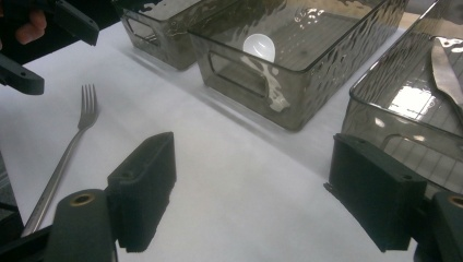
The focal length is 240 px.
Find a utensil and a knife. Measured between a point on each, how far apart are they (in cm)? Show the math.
Utensil: pixel (258, 45), depth ≈ 32.2 cm
Knife: pixel (448, 84), depth ≈ 25.5 cm
Offset in the image plane ≈ 20.9 cm
Depth offset = 32.2 − 25.5 = 6.7 cm
Total distance = √(offset in the image plane² + depth offset²) = √(20.9² + 6.7²) = 21.9 cm
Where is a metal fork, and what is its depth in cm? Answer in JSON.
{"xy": [88, 111], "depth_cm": 31.7}
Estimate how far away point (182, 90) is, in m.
0.320
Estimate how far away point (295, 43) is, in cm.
35.1
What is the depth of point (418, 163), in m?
0.200
